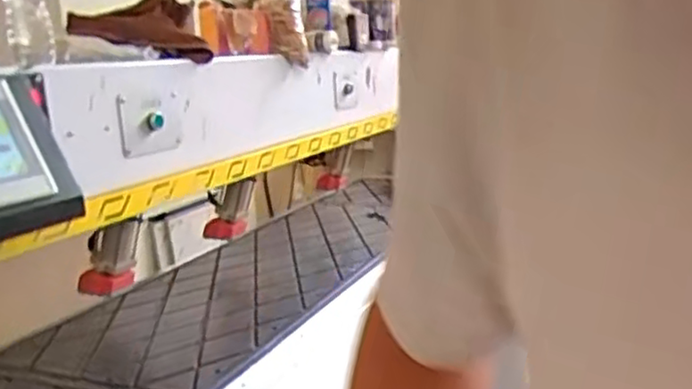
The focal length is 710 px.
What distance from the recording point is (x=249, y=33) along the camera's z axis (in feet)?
4.805

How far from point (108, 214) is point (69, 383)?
0.855 ft

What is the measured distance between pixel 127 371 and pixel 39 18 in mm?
546

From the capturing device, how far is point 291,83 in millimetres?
1643

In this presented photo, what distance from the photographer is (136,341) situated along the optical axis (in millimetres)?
1200

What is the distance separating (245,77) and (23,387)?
28.61 inches

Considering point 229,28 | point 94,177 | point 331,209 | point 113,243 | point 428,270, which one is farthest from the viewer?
point 331,209

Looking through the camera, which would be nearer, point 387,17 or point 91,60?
point 91,60

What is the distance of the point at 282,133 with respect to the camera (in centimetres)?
159.4

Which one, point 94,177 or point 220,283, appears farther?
point 220,283

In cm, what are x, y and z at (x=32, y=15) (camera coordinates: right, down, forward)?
(-45.7, -26.0, 104.7)

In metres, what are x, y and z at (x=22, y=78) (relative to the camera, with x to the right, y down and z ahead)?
(-0.414, -0.149, 0.917)

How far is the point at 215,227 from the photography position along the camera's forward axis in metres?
1.656

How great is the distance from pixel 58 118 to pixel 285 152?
2.200 ft

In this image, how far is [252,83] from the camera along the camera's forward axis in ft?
4.891

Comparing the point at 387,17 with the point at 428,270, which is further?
the point at 387,17

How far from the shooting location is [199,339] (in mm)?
1204

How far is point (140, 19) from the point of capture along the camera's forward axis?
1237 millimetres

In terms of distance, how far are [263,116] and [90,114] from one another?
494 millimetres

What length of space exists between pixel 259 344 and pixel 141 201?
307mm

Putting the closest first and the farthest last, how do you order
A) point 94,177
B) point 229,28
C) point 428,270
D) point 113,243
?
1. point 428,270
2. point 94,177
3. point 113,243
4. point 229,28

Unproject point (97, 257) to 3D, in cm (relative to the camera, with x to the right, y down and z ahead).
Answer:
(-43.5, 11.1, 124.1)

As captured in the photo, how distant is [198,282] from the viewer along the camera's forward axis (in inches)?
59.61
